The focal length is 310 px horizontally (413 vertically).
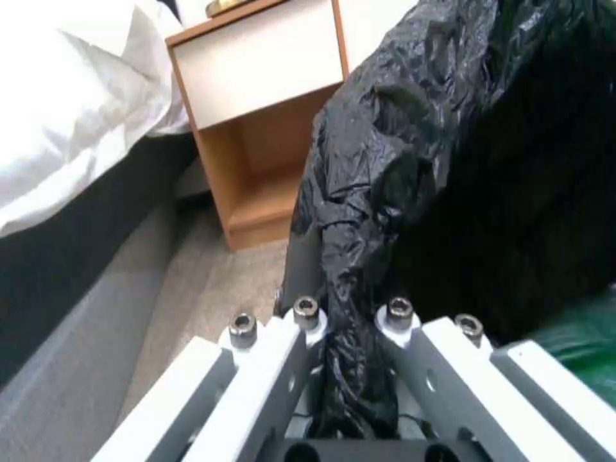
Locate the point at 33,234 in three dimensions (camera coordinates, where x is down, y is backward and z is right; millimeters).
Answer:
(0, -400, -356)

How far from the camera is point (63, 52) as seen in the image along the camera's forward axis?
1.446ft

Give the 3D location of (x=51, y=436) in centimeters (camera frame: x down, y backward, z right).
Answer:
(19.6, -40.2, -33.5)

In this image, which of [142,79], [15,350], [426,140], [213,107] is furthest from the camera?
[213,107]

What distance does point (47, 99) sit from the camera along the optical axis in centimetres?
40.8

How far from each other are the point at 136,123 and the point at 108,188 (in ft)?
0.347

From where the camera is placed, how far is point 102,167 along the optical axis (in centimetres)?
50.1

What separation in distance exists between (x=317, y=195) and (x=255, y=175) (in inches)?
37.30

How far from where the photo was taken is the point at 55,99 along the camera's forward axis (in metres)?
0.418

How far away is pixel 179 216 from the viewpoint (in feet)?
3.789

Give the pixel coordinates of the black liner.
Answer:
(385, 160)

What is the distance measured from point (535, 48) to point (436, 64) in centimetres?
5.0

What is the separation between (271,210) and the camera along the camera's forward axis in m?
0.835

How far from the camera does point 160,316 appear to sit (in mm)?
740

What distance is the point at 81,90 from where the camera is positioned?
459 millimetres

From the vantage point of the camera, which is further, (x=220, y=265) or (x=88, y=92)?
(x=220, y=265)

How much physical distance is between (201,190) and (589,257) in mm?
1146

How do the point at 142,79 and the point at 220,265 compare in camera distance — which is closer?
the point at 142,79
